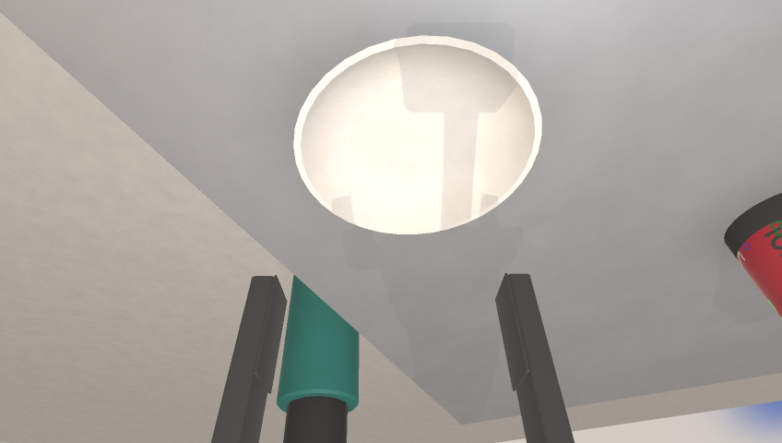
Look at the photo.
Is the gripper to the left of the bowl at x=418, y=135 in the image? Yes or no? yes
Is the surface at x=620, y=288 left or right of the gripper, and by how much? Give it in m. No need to be exact. Answer in a sentence. To line the gripper up with the surface at x=620, y=288, it needs to move 0.18 m right.
Distance, please: fingertips to the surface at x=710, y=8. Give it in m. No need to be exact. Answer in a sentence. The separation between the fingertips and the surface at x=710, y=8 measures 0.17 m.
My fingers vs the surface at x=587, y=222: how far apart, left to right? Give it in m. No need to be exact. Answer in a sentence. In the left-right direction, the surface at x=587, y=222 is displaced from the claw by 0.13 m right.
